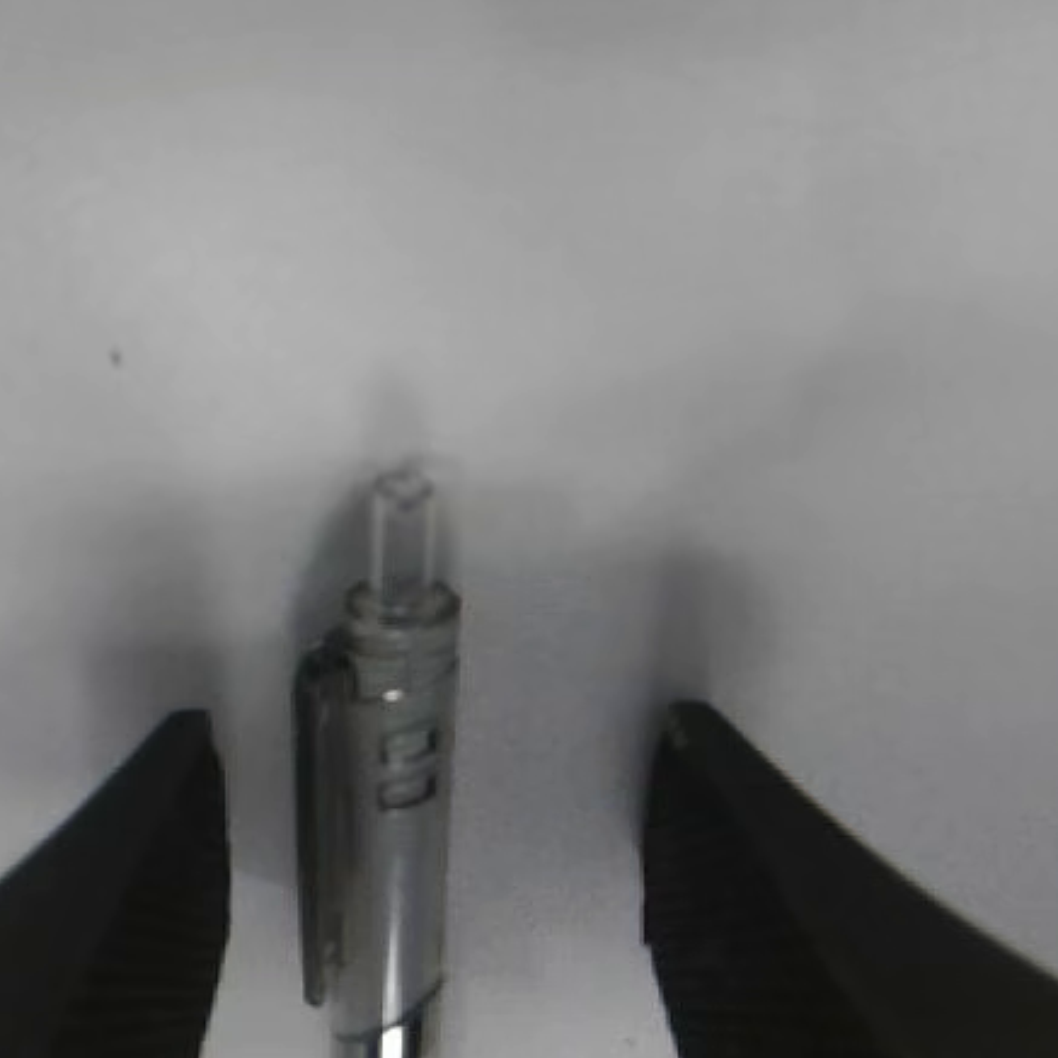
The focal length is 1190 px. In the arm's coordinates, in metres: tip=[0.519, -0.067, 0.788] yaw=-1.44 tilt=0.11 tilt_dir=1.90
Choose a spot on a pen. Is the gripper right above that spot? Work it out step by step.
Pen: pixel (391, 855)
Where the gripper would land: (429, 740)
Offset right in the picture: about -0.003 m
Offset up in the picture: about -0.006 m
Picture right, in the arm's axes = (cos(yaw), sin(yaw)) = (cos(-1.44), sin(-1.44)) = (0.130, -0.991)
Picture up, in the arm's axes = (-sin(yaw), cos(yaw)) = (0.991, 0.130)
Move = offset right * picture right + offset up * picture up = -0.003 * (0.130, -0.991) + (-0.006) * (0.991, 0.130) = (-0.006, 0.002) m
Target = tip + move = (0.519, -0.067) + (-0.006, 0.002) = (0.513, -0.065) m
Distance to move = sqrt((-0.006)^2 + 0.002^2) = 0.006 m
Lined up (within 0.02 m)? 0.006 < 0.02, so yes
